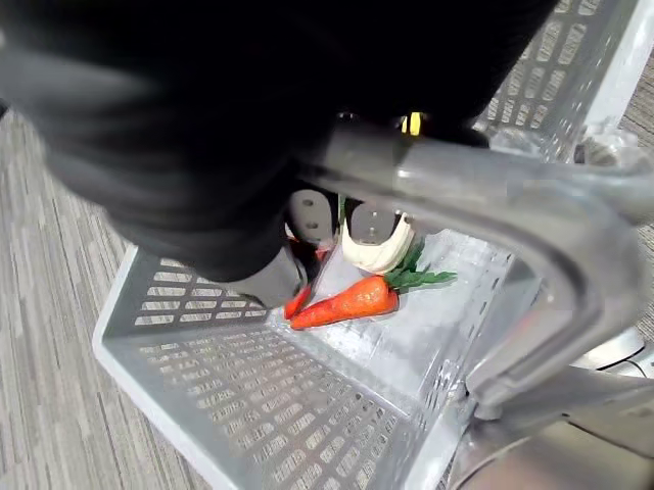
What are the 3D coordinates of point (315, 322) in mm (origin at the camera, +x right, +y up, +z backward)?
(-5, -75, -352)

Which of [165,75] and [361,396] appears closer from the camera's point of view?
[165,75]

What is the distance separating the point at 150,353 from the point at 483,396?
0.213 metres

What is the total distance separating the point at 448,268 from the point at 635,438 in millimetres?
216

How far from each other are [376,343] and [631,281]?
1.051 feet

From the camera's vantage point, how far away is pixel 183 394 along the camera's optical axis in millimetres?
234

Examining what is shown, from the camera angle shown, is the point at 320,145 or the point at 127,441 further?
the point at 127,441

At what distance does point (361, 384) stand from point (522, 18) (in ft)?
1.152

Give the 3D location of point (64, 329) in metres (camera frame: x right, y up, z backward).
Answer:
(-0.767, -0.219, -0.921)

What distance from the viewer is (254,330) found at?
372 millimetres

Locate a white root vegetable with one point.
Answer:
(377, 251)

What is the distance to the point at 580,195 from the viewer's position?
4.5cm

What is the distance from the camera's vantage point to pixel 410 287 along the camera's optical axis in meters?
0.339

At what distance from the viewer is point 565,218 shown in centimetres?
4.6

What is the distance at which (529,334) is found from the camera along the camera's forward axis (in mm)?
82

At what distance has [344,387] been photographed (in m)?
0.337

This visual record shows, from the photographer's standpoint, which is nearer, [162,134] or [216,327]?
[162,134]

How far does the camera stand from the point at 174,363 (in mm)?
231
